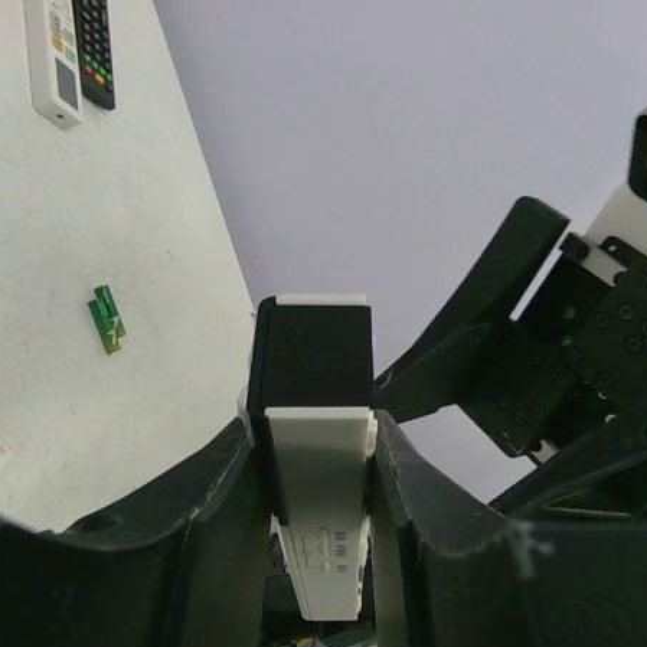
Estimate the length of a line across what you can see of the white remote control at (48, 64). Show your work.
Physical span ~ 3.9 cm
Edges: (29, 66), (76, 62)
Span in pixels = sqrt((76 - 29)**2 + (66 - 62)**2) = 47 px
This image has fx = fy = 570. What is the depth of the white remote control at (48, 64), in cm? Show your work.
Distance = focal length * physical span / span in pixels = 570 * 3.9 / 47 = 47.3 cm
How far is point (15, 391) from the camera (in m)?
0.35
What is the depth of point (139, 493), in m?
0.09
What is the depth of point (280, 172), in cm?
75.5
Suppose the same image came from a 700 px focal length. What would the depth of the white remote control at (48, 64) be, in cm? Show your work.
Distance = focal length * physical span / span in pixels = 700 * 3.9 / 47 = 58.1 cm
